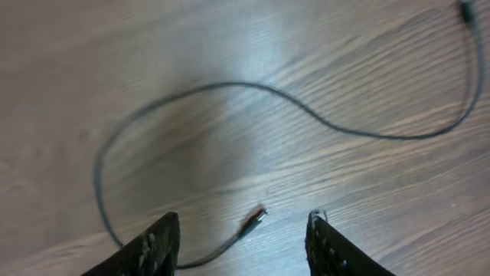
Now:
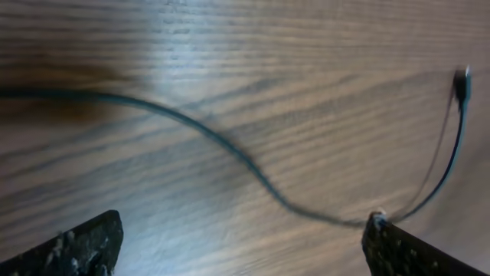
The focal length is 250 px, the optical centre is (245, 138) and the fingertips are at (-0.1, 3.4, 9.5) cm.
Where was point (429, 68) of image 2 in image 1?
[424, 9]
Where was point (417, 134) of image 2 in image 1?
[435, 60]
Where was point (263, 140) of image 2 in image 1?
[304, 89]
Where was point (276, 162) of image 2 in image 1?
[316, 101]
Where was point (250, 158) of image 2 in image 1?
[299, 100]
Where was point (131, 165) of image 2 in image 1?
[240, 114]
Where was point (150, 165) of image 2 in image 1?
[249, 113]
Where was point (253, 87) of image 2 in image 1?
[289, 64]
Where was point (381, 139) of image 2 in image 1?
[396, 72]
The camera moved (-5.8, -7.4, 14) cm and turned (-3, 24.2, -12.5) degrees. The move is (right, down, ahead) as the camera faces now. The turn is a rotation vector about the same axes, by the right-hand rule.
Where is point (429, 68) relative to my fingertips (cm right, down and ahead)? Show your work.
Same point in image 1: (424, 9)
Lens distortion: small
With the camera's turn undone = (424, 9) rotated by (3, -24.2, 12.5) degrees = (318, 43)
Shift in x = 318 - 429 = -111 px
Pixels from centre = 318 - 245 = 73 px
Depth = (focal length · move right - pixels from centre · move ahead) / shift = (250 · (-5.8) - 73 · 14) / (-111) = (-1450 - 1022) / (-111) = -2472 / (-111) = 22.3 cm
Right of the camera ≈ 16.7 cm
Down from the camera ≈ -6.3 cm
From the fingertips = (right, down, depth) - fingertips = (16.7, -6.3, 22.3) - (-0.1, 3.4, 9.5) = (16.8, -9.7, 12.8) cm
Would closing now pinch that exact spot? no
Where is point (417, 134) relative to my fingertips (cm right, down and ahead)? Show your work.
Same point in image 1: (435, 60)
Lens distortion: small
With the camera's turn undone = (435, 60) rotated by (3, -24.2, 12.5) degrees = (315, 87)
Shift in x = 315 - 417 = -102 px
Pixels from centre = 315 - 245 = 70 px
Depth = (focal length · move right - pixels from centre · move ahead) / shift = (250 · (-5.8) - 70 · 14) / (-102) = (-1450 - 980) / (-102) = -2430 / (-102) = 23.8 cm
Right of the camera ≈ 16.6 cm
Down from the camera ≈ -0.4 cm
From the fingertips = (right, down, depth) - fingertips = (16.6, -0.4, 23.8) - (-0.1, 3.4, 9.5) = (16.7, -3.8, 14.3) cm
Would closing now pinch that exact spot? no
